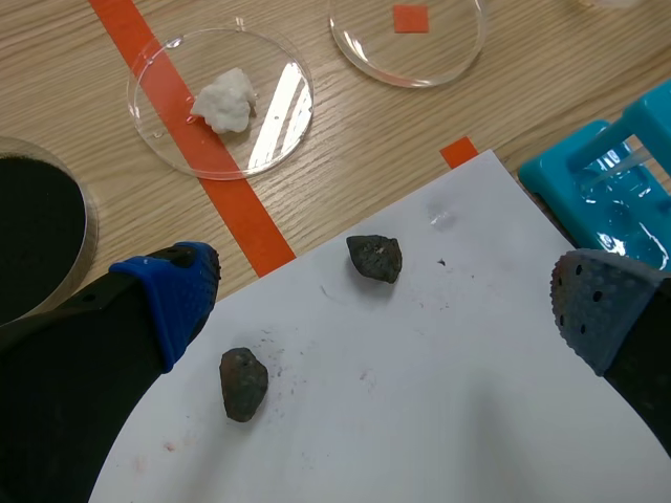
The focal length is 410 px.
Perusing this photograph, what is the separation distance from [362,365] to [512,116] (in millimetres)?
163

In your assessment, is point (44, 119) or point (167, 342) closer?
point (167, 342)

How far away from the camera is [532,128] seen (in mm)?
232

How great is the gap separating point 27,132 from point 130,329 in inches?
6.94

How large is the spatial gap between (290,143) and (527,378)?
0.540ft

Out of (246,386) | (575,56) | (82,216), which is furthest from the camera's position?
(575,56)

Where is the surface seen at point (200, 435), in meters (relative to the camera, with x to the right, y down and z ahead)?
(-0.058, 0.074, 0.172)

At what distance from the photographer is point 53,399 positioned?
0.064 metres

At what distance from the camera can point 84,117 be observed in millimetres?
202

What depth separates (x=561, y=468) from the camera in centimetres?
18.7

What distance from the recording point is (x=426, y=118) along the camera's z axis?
0.225 meters

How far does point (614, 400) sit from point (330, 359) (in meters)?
0.140

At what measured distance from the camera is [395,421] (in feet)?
0.601

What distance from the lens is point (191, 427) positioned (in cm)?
17.3

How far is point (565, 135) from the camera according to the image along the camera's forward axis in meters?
0.234

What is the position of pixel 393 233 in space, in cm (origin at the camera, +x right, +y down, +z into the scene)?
(2.7, -1.3, 20.5)

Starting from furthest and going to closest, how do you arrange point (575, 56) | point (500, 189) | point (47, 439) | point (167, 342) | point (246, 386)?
1. point (575, 56)
2. point (500, 189)
3. point (246, 386)
4. point (167, 342)
5. point (47, 439)

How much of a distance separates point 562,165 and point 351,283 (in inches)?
4.98

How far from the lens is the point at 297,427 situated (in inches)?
7.00

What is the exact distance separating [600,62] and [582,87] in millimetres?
24

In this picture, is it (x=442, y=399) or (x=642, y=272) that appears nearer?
(x=642, y=272)

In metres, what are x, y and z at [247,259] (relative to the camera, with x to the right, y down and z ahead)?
(-0.043, 0.000, 0.194)

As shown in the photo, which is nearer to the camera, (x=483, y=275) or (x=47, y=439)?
(x=47, y=439)
